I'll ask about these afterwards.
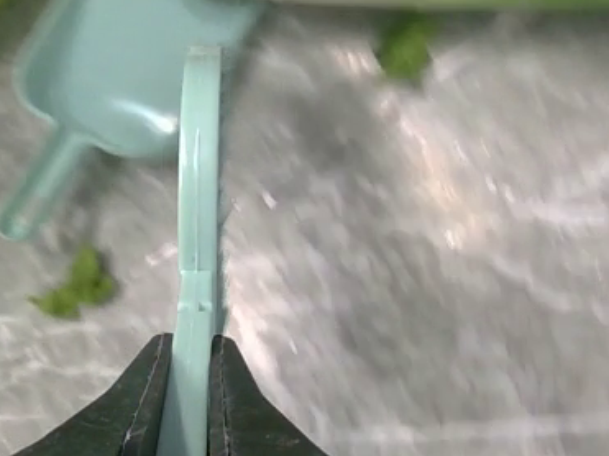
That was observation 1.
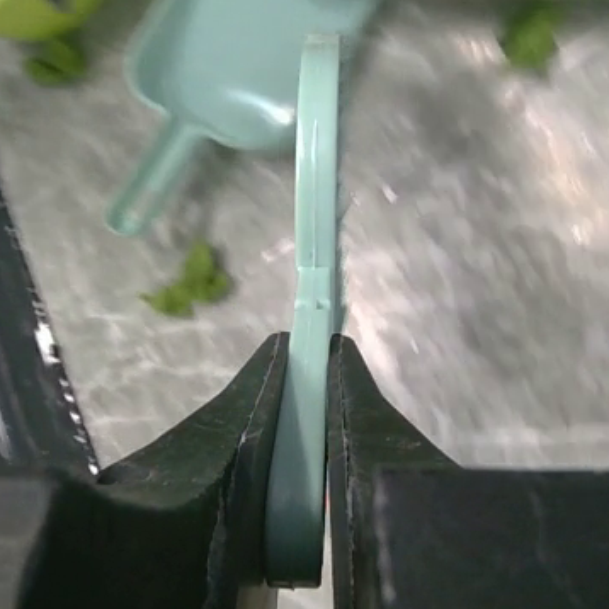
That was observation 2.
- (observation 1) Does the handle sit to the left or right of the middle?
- left
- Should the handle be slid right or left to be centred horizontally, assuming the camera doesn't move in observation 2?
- right
